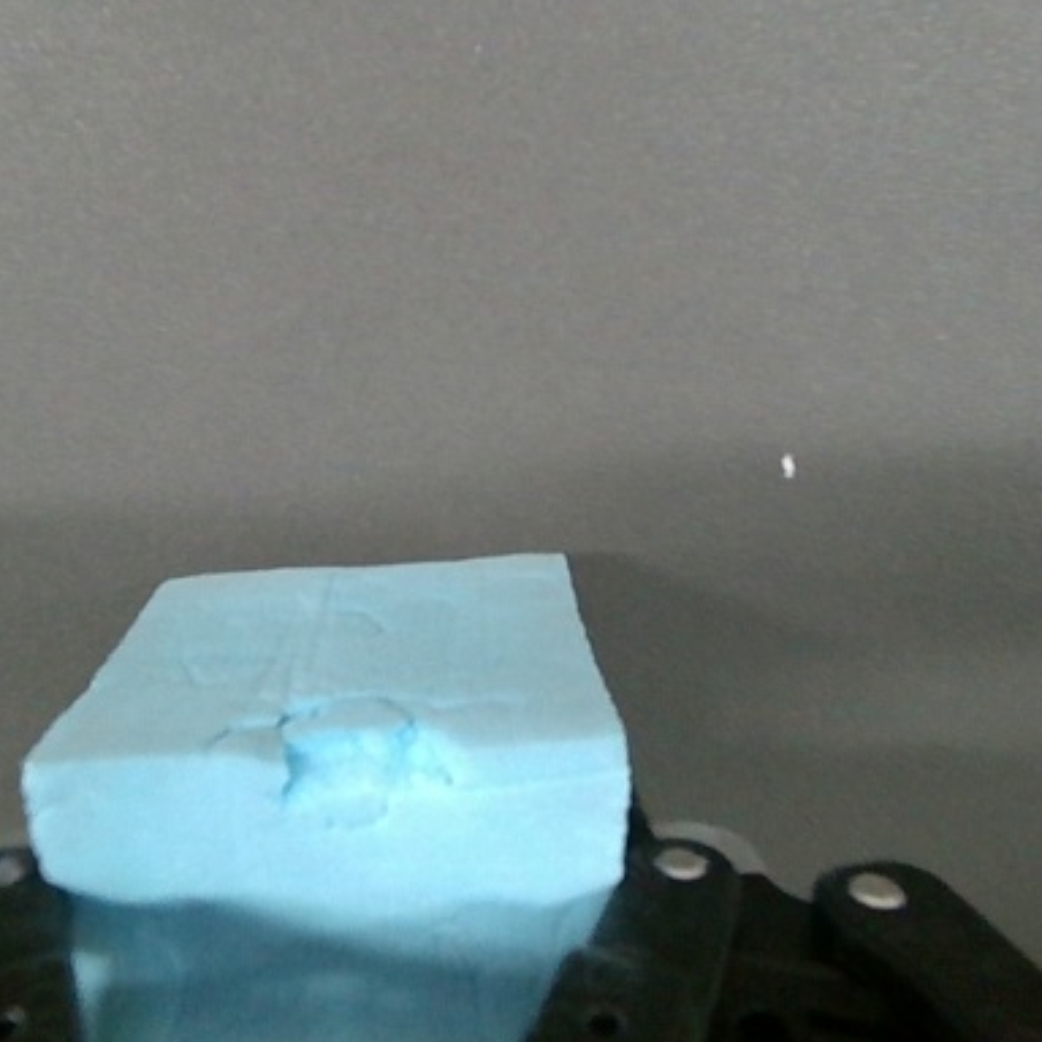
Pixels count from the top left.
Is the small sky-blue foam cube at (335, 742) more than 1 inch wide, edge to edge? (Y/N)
Y
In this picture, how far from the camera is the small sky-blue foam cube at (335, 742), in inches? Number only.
4.1
